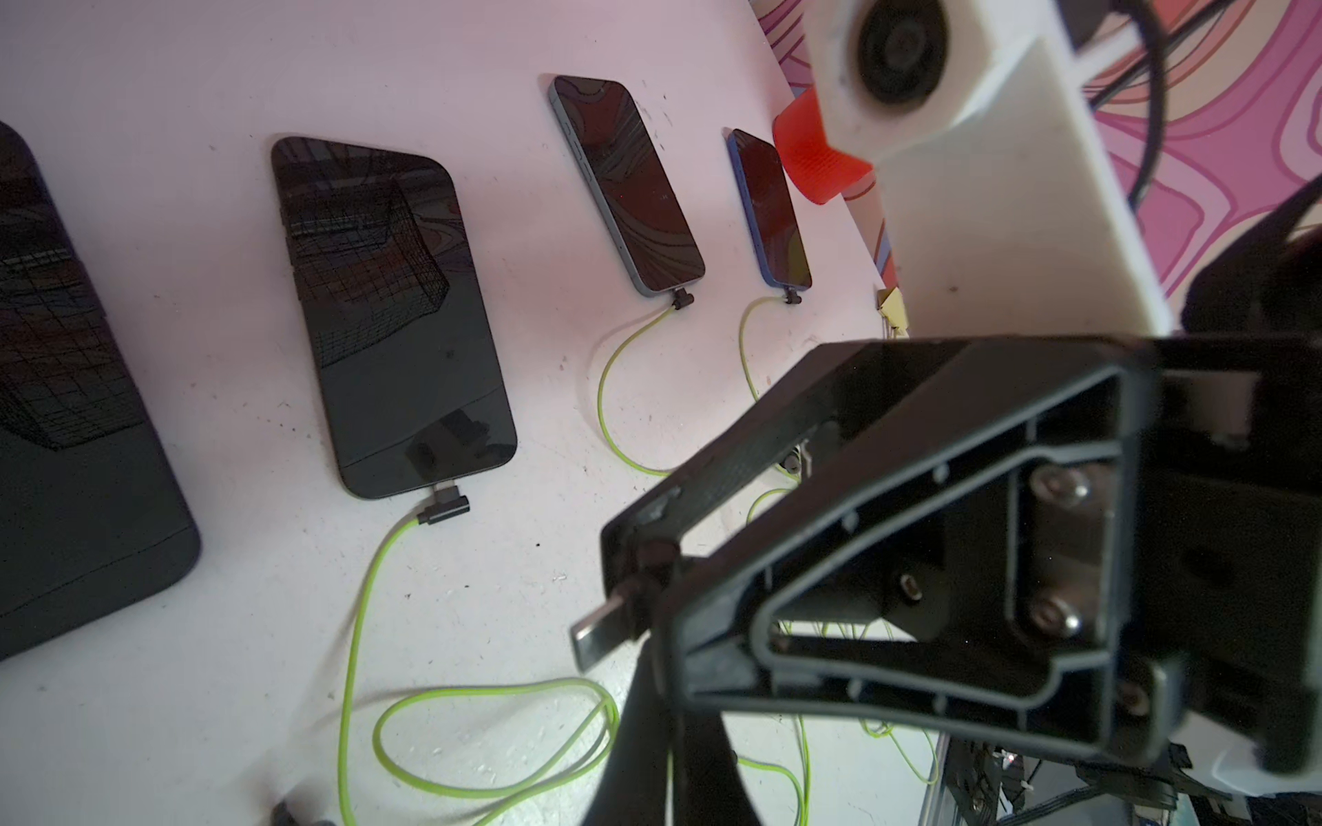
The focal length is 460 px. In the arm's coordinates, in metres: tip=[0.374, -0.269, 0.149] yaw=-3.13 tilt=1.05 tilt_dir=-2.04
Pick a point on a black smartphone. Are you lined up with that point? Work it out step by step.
Black smartphone: at (415, 403)
Spot straight below the gripper: (663, 667)
Error right in the image ≈ -0.037 m
Error up in the image ≈ 0.089 m
Image right, in the arm's axes = (cos(yaw), sin(yaw)) = (cos(-3.13), sin(-3.13)) = (-1.000, -0.012)
Image up, in the arm's axes = (-sin(yaw), cos(yaw)) = (0.012, -1.000)
Move = error right × image right + error up × image up = -0.037 × (-1.000, -0.012) + 0.089 × (0.012, -1.000) = (0.038, -0.089) m
Target = tip + move = (0.374, -0.269) + (0.038, -0.089) = (0.412, -0.358) m
Length of the move = √(0.038² + (-0.089)²) = 0.097 m
Lined up (within 0.02 m)? 0.097 ≥ 0.02, so no
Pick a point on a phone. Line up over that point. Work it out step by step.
Phone: at (594, 107)
Spot straight below the gripper: (663, 667)
Error right in the image ≈ 0.031 m (measured in the arm's xy plane; from this camera angle, the point appears left of the landing spot)
Error up in the image ≈ 0.312 m
Image right, in the arm's axes = (cos(yaw), sin(yaw)) = (cos(-3.13), sin(-3.13)) = (-1.000, -0.012)
Image up, in the arm's axes = (-sin(yaw), cos(yaw)) = (0.012, -1.000)
Move = error right × image right + error up × image up = 0.031 × (-1.000, -0.012) + 0.312 × (0.012, -1.000) = (-0.027, -0.312) m
Target = tip + move = (0.374, -0.269) + (-0.027, -0.312) = (0.347, -0.581) m
Length of the move = √((-0.027)² + (-0.312)²) = 0.313 m
Lined up before the move (within 0.02 m)? 0.313 ≥ 0.02, so no
